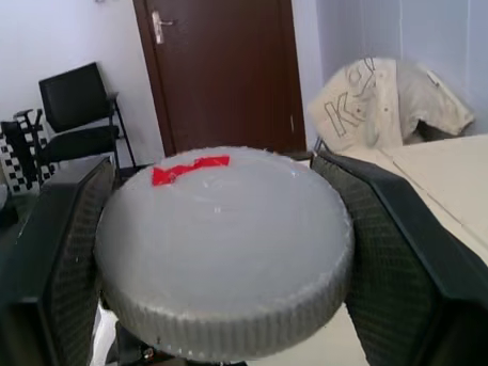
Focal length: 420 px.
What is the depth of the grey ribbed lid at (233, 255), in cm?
7.6
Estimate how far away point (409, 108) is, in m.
1.150
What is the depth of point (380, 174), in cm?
8.0
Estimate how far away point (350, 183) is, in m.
0.084
